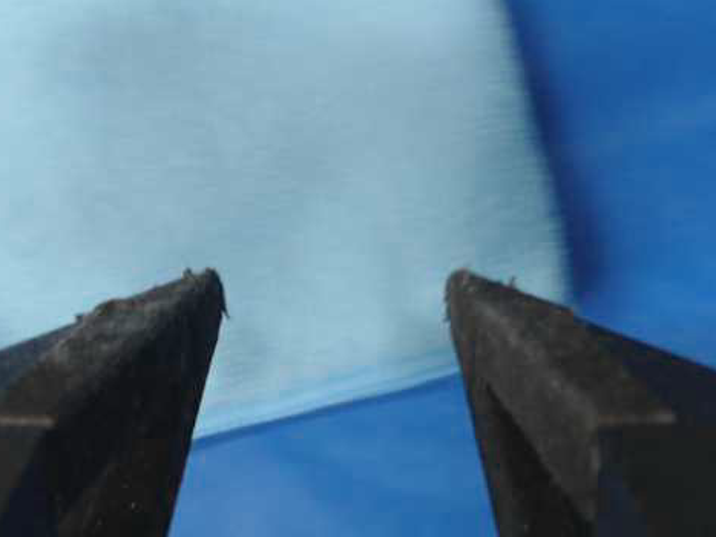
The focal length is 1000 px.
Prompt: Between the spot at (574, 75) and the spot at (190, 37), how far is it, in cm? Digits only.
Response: 9.5

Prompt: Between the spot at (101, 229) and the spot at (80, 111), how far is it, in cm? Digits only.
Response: 3.1

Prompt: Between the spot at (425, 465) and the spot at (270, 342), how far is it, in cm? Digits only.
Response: 4.6

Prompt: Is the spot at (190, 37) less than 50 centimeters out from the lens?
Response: Yes

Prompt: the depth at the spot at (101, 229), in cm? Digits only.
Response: 24.8

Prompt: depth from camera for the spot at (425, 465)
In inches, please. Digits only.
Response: 9.2

